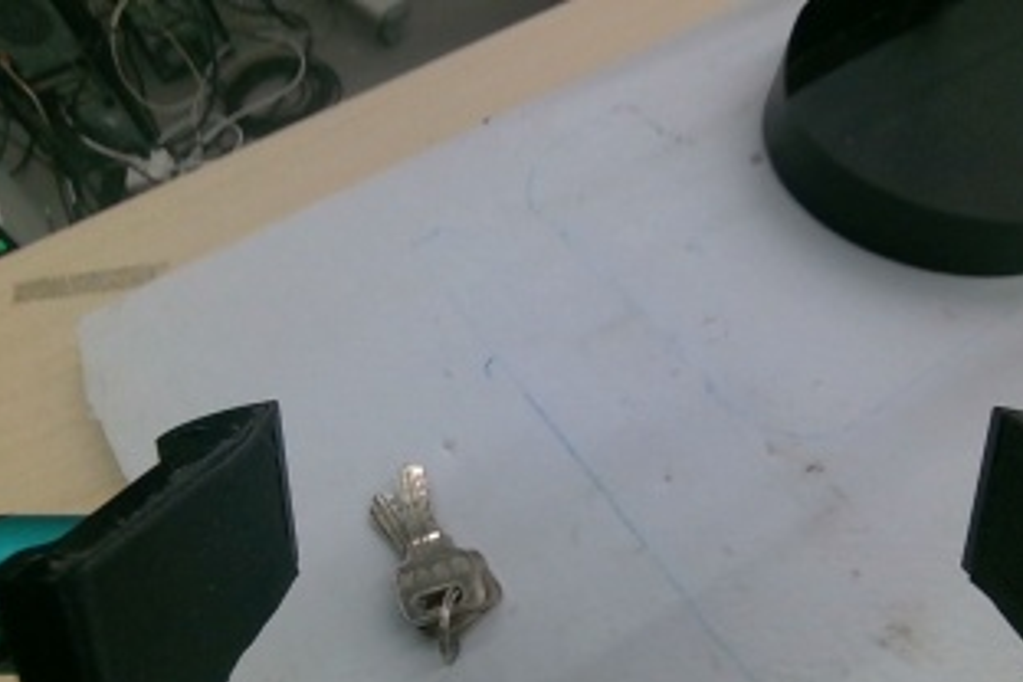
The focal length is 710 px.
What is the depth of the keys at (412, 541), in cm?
22.9
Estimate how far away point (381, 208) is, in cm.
29.6
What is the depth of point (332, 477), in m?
0.23
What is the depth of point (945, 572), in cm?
21.1
